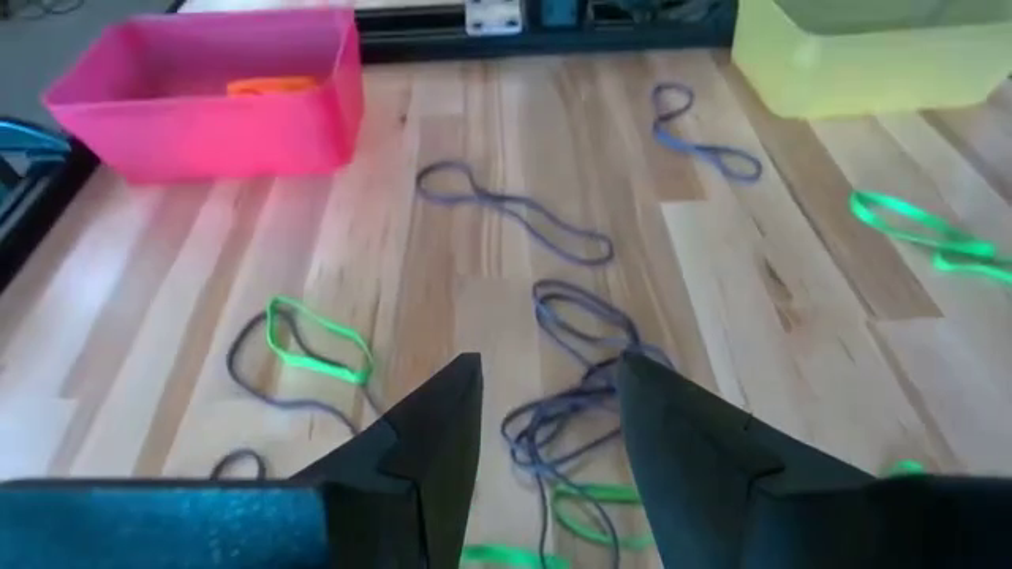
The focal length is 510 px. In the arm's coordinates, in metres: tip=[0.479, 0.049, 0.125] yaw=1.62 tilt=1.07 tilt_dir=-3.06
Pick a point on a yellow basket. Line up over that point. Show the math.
Yellow basket: pixel (870, 57)
Where the gripper would land: (556, 548)
Offset right in the image ≈ 0.233 m
Offset up in the image ≈ 0.292 m
Image right, in the arm's axes = (cos(yaw), sin(yaw)) = (cos(1.62), sin(1.62)) = (-0.049, 0.999)
Image up, in the arm's axes = (-sin(yaw), cos(yaw)) = (-0.999, -0.049)
Move = offset right · image right + offset up · image up = 0.233 · (-0.049, 0.999) + 0.292 · (-0.999, -0.049) = (-0.303, 0.218) m
Goal = tip + move = (0.479, 0.049) + (-0.303, 0.218) = (0.176, 0.267) m
Distance to move = √((-0.303)² + 0.218²) = 0.373 m
Lined up before the move (within 0.02 m)? 0.373 ≥ 0.02, so no
